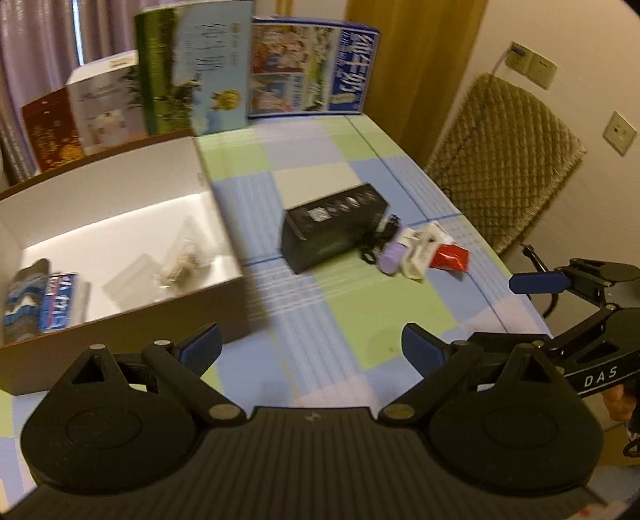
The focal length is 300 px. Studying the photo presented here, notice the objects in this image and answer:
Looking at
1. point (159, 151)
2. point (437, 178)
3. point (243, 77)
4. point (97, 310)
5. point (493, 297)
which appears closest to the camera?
point (97, 310)

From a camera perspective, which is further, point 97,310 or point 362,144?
point 362,144

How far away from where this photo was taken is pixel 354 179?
1.668 ft

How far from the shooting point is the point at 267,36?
0.46 metres

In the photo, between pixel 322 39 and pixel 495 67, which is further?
pixel 495 67

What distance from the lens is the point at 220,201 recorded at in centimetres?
43.4

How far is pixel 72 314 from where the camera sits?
258mm

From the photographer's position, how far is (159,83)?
0.41 m

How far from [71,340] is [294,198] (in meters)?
0.36

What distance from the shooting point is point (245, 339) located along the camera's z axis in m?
0.31

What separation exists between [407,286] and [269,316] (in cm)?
18.5

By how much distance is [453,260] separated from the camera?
1.274 feet

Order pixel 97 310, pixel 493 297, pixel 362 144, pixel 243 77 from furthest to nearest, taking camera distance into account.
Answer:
pixel 362 144 → pixel 243 77 → pixel 493 297 → pixel 97 310

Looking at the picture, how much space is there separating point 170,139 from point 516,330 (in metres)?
0.55

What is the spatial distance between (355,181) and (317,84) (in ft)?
0.86

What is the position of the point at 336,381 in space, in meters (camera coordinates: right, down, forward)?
(0.024, 0.133, 0.292)

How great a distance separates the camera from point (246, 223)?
41.3cm

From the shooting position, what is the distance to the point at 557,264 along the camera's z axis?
708mm

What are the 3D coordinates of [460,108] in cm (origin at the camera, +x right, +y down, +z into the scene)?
(48.4, -47.6, 81.2)

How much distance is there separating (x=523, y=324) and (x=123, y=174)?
0.62m

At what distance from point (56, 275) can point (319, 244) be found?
0.34m

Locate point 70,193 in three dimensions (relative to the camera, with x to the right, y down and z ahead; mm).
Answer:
(-337, -83, 307)

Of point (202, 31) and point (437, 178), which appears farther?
point (437, 178)
